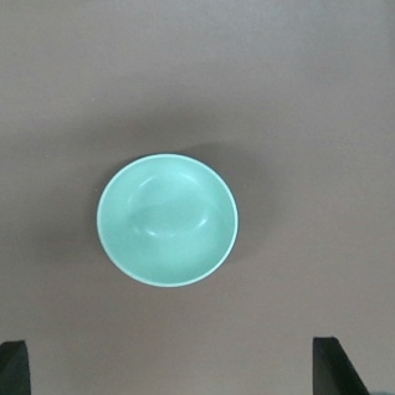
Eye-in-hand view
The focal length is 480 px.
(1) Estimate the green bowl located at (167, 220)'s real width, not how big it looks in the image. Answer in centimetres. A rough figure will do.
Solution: 14
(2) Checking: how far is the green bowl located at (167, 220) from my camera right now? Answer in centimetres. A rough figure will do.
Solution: 50
